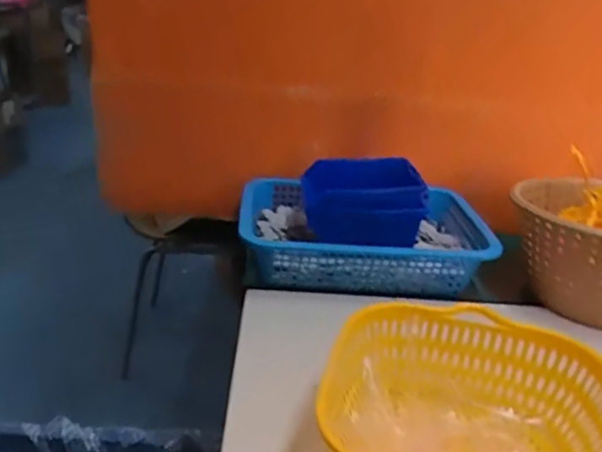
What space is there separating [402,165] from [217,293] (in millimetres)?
1057

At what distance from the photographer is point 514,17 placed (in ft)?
2.870

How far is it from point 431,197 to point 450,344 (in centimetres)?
34.5

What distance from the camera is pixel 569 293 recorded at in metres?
0.650

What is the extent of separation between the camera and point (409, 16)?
30.10 inches

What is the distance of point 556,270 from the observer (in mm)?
651

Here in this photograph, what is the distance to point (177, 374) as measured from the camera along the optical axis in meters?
1.691

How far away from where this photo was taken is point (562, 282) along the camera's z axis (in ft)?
2.141

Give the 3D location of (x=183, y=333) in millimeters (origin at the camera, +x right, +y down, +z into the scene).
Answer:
(-333, 304, 1720)

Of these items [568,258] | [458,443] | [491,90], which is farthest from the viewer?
[491,90]

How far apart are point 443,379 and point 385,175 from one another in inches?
11.25

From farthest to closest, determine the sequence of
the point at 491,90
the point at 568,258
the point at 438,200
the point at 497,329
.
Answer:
1. the point at 491,90
2. the point at 438,200
3. the point at 568,258
4. the point at 497,329

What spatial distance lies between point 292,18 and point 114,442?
655 millimetres

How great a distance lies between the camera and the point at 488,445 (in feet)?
1.427

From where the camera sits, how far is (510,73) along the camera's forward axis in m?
0.930

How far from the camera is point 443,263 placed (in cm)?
66.0

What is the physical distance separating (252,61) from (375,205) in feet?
0.696

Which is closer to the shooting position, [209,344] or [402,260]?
[402,260]

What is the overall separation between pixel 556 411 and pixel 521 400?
0.086ft

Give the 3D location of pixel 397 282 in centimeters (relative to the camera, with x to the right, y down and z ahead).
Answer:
(10.6, 6.2, 66.7)

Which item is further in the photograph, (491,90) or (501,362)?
(491,90)

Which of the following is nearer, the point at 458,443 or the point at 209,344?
the point at 458,443

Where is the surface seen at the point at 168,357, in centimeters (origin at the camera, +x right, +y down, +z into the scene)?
(-37.8, 37.5, 172.8)
